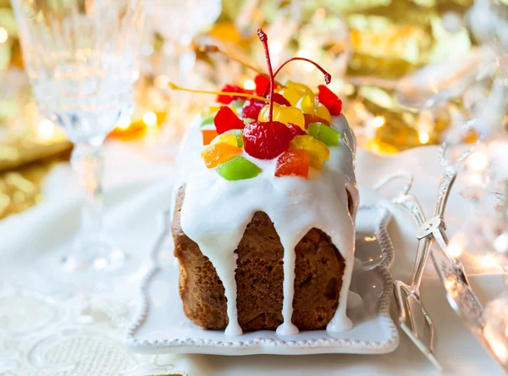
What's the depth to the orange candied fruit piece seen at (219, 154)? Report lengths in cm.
41.0 cm
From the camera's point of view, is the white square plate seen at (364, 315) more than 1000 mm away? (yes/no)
no
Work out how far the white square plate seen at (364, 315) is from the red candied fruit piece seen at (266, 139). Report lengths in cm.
8.6 cm
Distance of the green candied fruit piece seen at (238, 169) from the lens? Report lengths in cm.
39.7 cm
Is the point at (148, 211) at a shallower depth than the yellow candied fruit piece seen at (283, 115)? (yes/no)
no
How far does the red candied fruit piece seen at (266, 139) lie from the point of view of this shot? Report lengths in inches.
15.9 in
